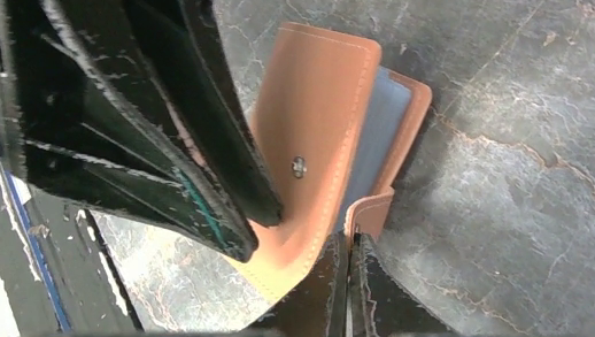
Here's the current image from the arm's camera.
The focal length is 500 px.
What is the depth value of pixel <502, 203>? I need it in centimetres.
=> 17.3 centimetres
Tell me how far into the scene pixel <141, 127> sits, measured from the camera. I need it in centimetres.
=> 15.0 centimetres
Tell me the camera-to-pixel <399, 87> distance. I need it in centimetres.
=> 19.2 centimetres
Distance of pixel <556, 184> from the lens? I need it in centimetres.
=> 16.2 centimetres
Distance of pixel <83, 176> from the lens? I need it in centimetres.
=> 18.3 centimetres
